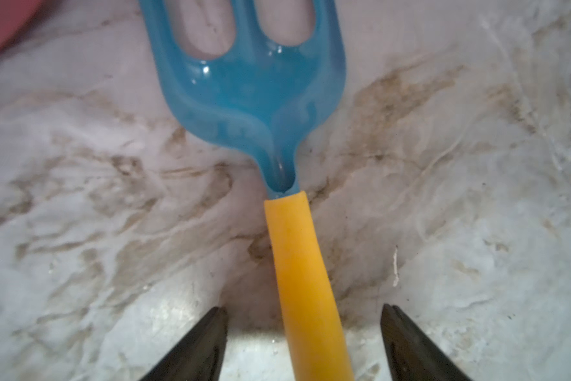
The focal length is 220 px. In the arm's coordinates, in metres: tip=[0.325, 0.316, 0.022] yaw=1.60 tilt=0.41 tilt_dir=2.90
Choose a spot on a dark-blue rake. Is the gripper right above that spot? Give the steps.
Dark-blue rake: at (256, 87)
Spot straight below the gripper: (305, 307)
Offset right in the image ≈ -0.021 m
Offset up in the image ≈ 0.091 m
Image right, in the arm's axes = (cos(yaw), sin(yaw)) = (cos(1.60), sin(1.60)) = (-0.029, 1.000)
Image up, in the arm's axes = (-sin(yaw), cos(yaw)) = (-1.000, -0.029)
Move = offset right * image right + offset up * image up = -0.021 * (-0.029, 1.000) + 0.091 * (-1.000, -0.029) = (-0.090, -0.024) m
Goal = tip + move = (0.325, 0.316) + (-0.090, -0.024) = (0.235, 0.292) m
Distance to move = sqrt((-0.090)^2 + (-0.024)^2) = 0.093 m
Lined up (within 0.02 m)? 0.093 >= 0.02, so no
